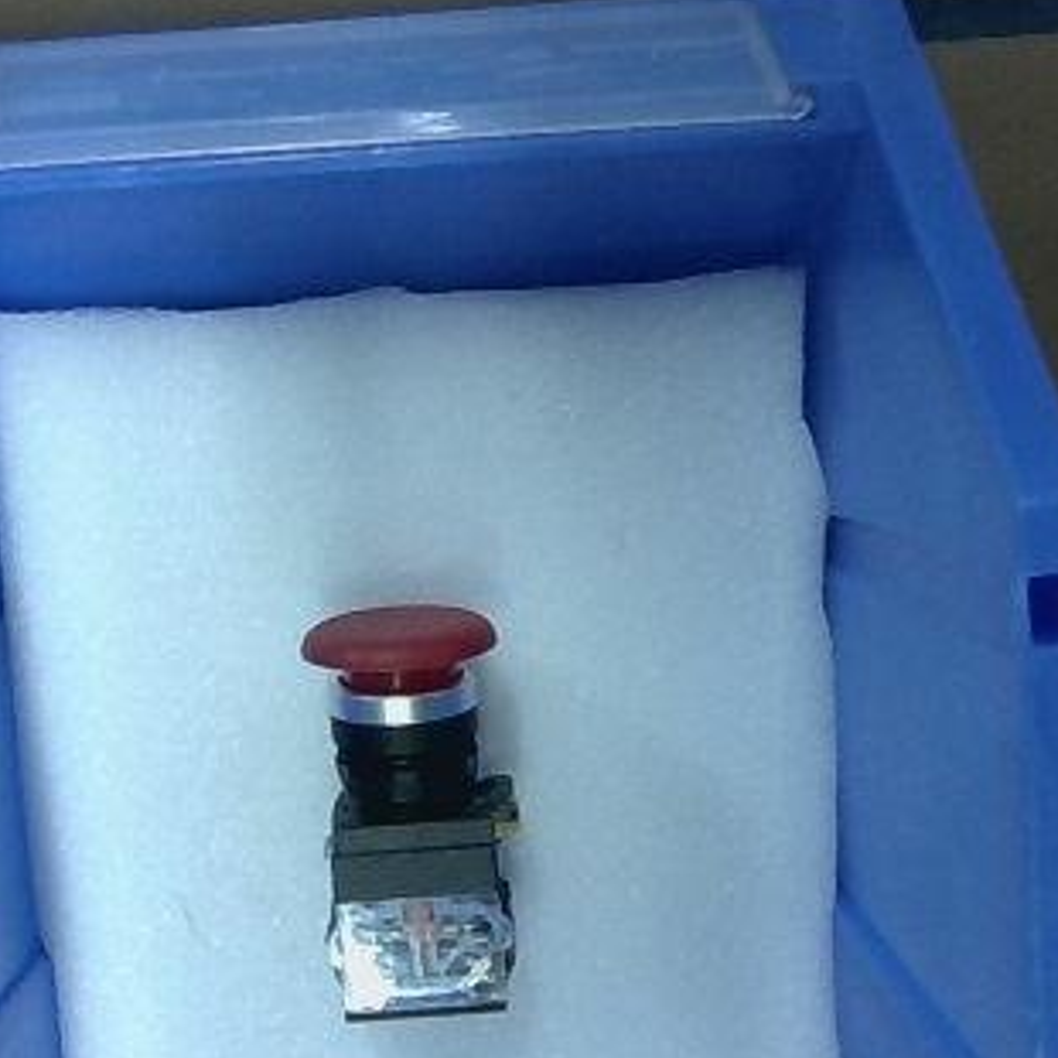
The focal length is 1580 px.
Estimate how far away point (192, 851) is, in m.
0.338
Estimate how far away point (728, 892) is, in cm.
33.7
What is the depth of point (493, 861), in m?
0.306
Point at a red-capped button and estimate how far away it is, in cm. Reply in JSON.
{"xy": [390, 646], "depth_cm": 29.7}
